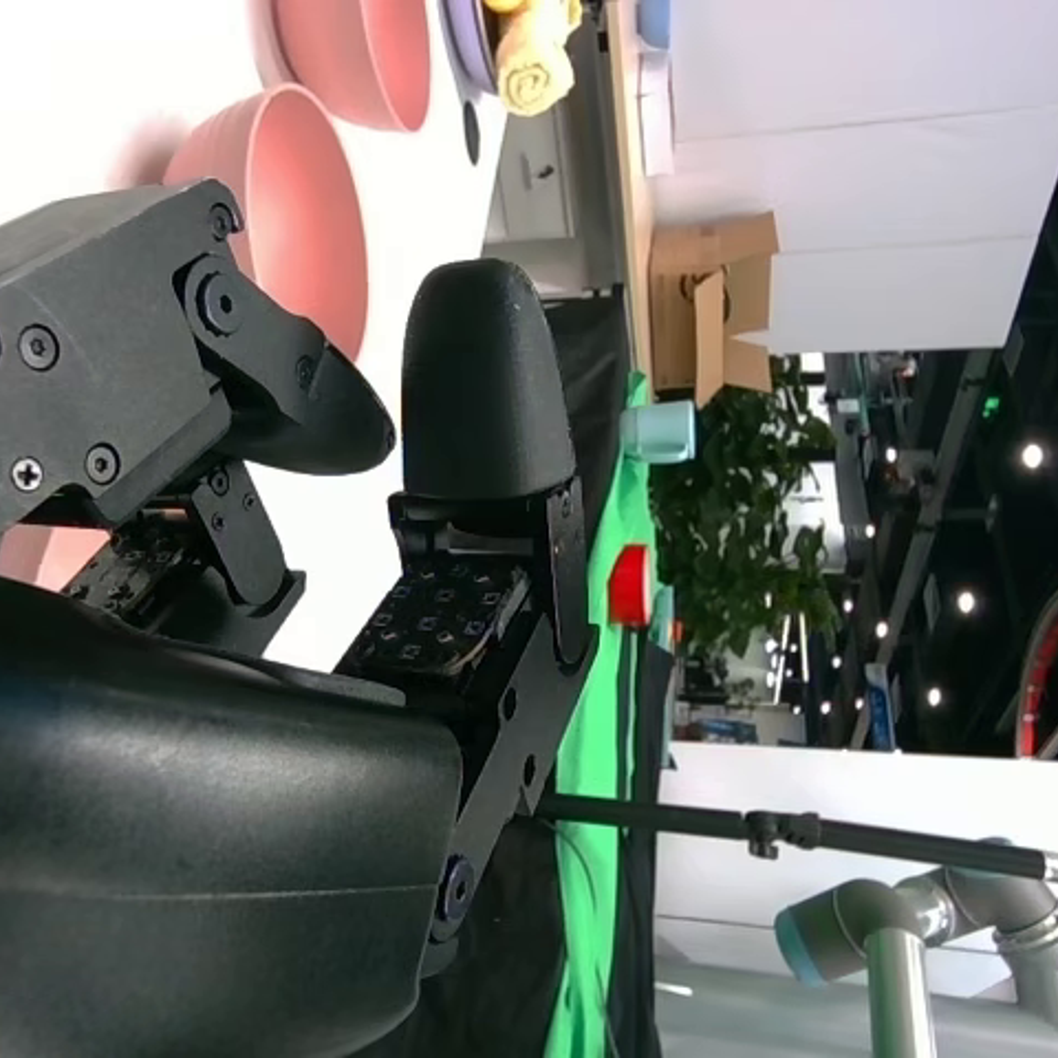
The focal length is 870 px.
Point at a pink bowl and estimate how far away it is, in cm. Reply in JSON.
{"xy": [276, 148], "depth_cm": 36.1}
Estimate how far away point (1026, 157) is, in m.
1.982
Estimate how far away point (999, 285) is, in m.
2.213
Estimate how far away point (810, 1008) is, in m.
2.031
